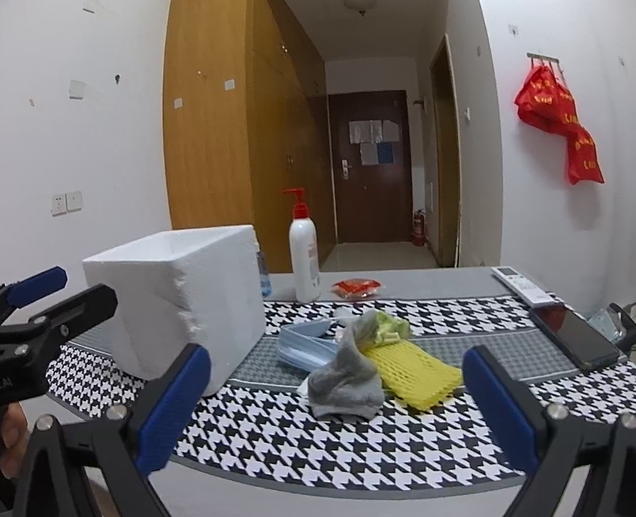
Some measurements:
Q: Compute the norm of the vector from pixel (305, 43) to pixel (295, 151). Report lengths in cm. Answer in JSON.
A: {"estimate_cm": 135.8}
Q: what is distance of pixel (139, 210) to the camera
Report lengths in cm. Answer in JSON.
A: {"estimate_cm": 145.3}
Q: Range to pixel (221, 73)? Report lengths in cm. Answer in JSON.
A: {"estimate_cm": 142.3}
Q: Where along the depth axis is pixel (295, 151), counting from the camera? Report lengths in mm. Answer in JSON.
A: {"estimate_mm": 2343}
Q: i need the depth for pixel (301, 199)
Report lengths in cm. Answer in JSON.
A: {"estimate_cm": 52.0}
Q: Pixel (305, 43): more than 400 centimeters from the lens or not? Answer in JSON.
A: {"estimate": false}
